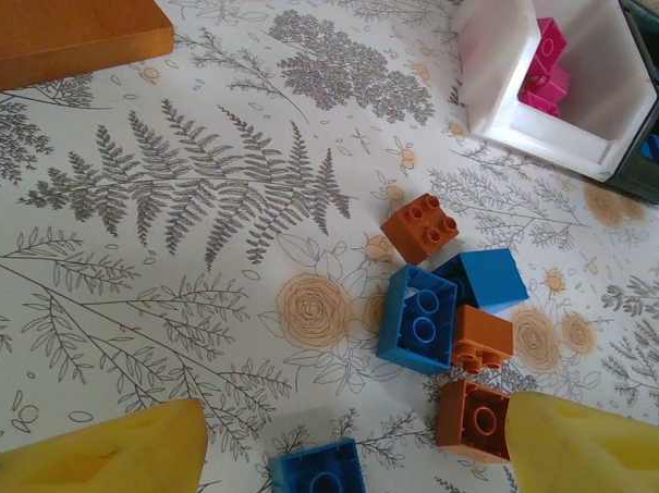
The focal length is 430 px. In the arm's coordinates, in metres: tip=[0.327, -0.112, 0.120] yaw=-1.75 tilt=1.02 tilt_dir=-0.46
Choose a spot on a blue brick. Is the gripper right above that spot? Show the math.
Blue brick: pixel (319, 484)
Spot straight below the gripper: (253, 453)
Gap right in the picture ≈ 0.024 m
Gap up in the picture ≈ -0.012 m
Picture right, in the arm's axes = (cos(yaw), sin(yaw)) = (cos(-1.75), sin(-1.75)) = (-0.178, -0.984)
Picture up, in the arm's axes = (-sin(yaw), cos(yaw)) = (0.984, -0.178)
Move = gap right × picture right + gap up × picture up = 0.024 × (-0.178, -0.984) + (-0.012) × (0.984, -0.178) = (-0.016, -0.021) m
Goal = tip + move = (0.327, -0.112) + (-0.016, -0.021) = (0.311, -0.133) m
Distance to move = √((-0.016)² + (-0.021)²) = 0.026 m
Lined up (within 0.02 m)? 0.026 ≥ 0.02, so no
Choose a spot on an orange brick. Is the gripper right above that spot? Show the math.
Orange brick: pixel (473, 416)
Spot straight below the gripper: (253, 453)
Gap right in the picture ≈ 0.099 m
Gap up in the picture ≈ 0.017 m
Picture right, in the arm's axes = (cos(yaw), sin(yaw)) = (cos(-1.75), sin(-1.75)) = (-0.178, -0.984)
Picture up, in the arm's axes = (-sin(yaw), cos(yaw)) = (0.984, -0.178)
Move = gap right × picture right + gap up × picture up = 0.099 × (-0.178, -0.984) + 0.017 × (0.984, -0.178) = (-0.001, -0.100) m
Goal = tip + move = (0.327, -0.112) + (-0.001, -0.100) = (0.326, -0.212) m
Distance to move = √((-0.001)² + (-0.100)²) = 0.100 m
Lined up (within 0.02 m)? 0.100 ≥ 0.02, so no
